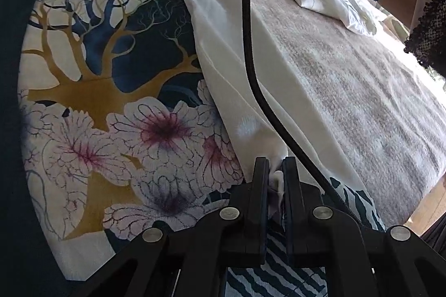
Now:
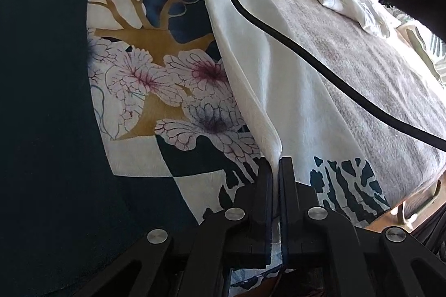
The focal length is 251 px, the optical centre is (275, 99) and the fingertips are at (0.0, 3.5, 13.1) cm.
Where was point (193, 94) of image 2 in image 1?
[144, 165]
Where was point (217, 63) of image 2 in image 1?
[173, 112]
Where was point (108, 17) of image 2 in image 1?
[43, 70]
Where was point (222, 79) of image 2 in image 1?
[179, 134]
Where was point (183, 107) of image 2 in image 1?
[133, 185]
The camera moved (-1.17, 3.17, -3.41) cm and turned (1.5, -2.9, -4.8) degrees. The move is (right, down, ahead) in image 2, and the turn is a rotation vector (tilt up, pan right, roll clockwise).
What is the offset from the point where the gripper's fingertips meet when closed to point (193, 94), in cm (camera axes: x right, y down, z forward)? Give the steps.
Same point in image 1: (144, 165)
Lens distortion: too large to triangulate
Depth by eye ≈ 13.9 cm
Right of the camera ≈ -4.7 cm
Down from the camera ≈ -0.3 cm
Offset = (right, down, depth) − fingertips = (-4.7, -0.3, 13.9) − (0.0, 3.5, 13.1) = (-4.7, -3.8, 0.8) cm
Between the fingers? no
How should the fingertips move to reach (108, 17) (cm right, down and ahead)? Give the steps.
Same point in image 1: (43, 70)
Lens distortion: too large to triangulate
Depth by eye ≈ 13.7 cm
Right of the camera ≈ -11.4 cm
Down from the camera ≈ -5.6 cm
Offset = (right, down, depth) − fingertips = (-11.4, -5.6, 13.7) − (0.0, 3.5, 13.1) = (-11.4, -9.1, 0.6) cm
Between the fingers? no
